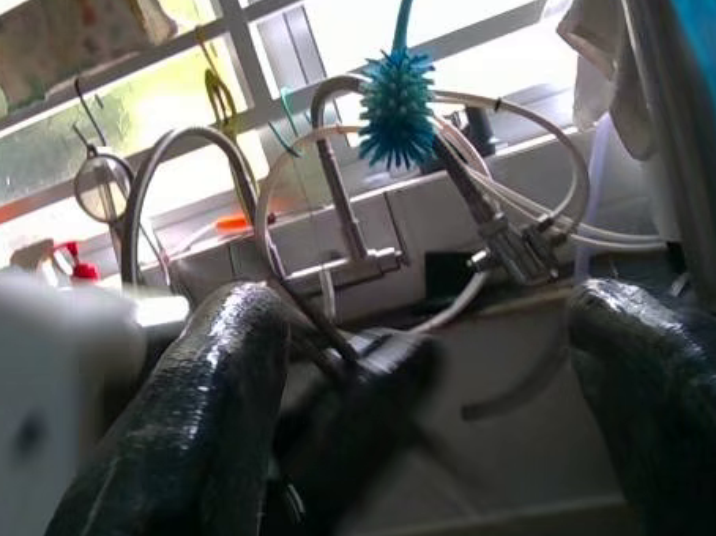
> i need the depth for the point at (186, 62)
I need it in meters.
Approx. 0.707 meters
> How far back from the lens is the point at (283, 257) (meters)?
Approx. 0.696 meters
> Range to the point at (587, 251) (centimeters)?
Approx. 55.4 centimeters
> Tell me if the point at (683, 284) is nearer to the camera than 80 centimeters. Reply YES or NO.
YES
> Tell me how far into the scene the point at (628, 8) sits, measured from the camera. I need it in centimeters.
Approx. 38.1 centimeters
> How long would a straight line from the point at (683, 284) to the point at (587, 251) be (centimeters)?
Approx. 10.2 centimeters
